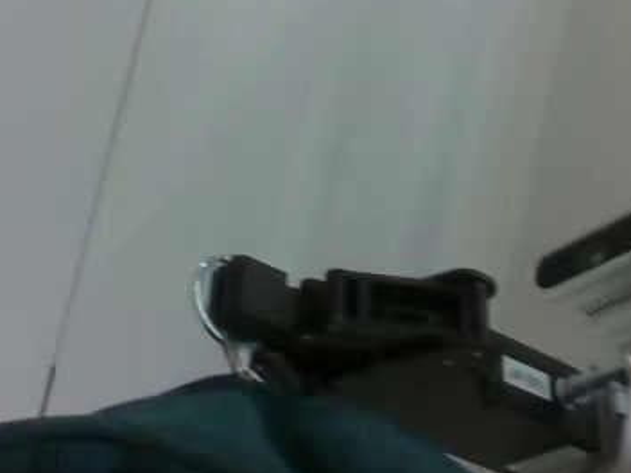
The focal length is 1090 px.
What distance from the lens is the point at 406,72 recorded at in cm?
103.5

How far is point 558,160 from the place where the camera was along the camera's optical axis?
161.2 cm

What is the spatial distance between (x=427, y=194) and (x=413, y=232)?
4.7cm

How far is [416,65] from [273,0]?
31.8 centimetres

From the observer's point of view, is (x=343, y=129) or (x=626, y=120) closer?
(x=343, y=129)

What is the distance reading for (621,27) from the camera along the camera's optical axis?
1606 mm

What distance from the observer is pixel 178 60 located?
2.229 feet

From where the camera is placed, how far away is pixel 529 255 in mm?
1607

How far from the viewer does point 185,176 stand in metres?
0.720

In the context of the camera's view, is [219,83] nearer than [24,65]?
No

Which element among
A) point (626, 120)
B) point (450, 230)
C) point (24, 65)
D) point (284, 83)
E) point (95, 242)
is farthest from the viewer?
point (626, 120)

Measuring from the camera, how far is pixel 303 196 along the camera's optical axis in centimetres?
89.1

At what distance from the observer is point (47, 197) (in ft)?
1.954

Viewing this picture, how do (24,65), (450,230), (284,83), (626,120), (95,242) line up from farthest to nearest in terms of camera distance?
(626,120), (450,230), (284,83), (95,242), (24,65)

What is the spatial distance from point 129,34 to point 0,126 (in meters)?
0.113

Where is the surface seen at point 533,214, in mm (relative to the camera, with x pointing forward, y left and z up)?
(1614, -318, 34)

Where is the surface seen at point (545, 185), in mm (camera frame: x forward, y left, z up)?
(1614, -337, 76)

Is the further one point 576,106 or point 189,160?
point 576,106

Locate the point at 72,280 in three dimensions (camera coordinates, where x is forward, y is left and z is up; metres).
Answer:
(0.634, 0.141, -0.026)

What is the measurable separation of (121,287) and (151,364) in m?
0.077

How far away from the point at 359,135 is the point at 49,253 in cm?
41.8

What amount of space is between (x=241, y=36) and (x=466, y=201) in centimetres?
62.7

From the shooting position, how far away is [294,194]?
0.876 m
